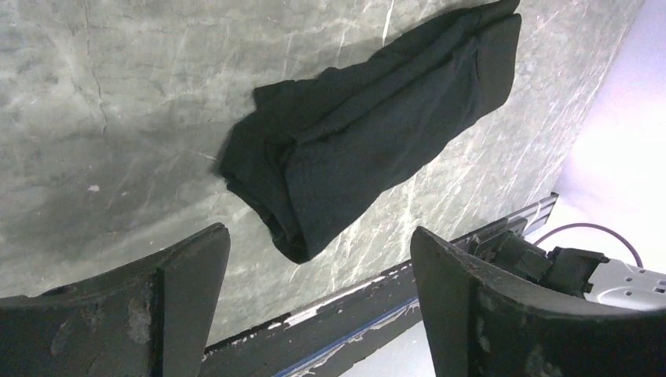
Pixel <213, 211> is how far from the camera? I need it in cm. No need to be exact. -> 18 cm
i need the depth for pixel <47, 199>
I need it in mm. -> 125 mm
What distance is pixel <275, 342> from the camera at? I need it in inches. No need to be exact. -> 10 in
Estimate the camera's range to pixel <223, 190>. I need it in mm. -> 173 mm
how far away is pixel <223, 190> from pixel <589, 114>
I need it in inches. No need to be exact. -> 29 in
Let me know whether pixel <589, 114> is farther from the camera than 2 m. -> no
